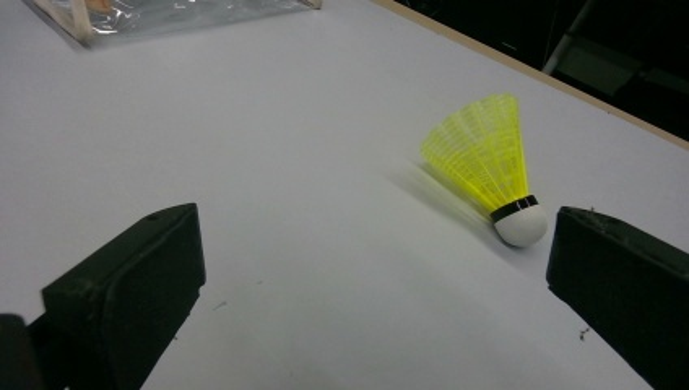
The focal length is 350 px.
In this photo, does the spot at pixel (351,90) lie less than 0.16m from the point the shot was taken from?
No
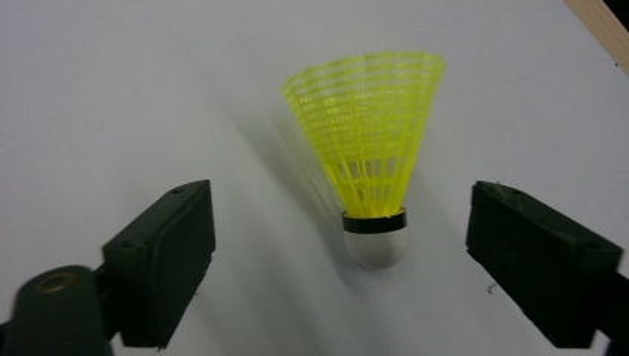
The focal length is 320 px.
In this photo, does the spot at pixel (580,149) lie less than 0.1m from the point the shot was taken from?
No
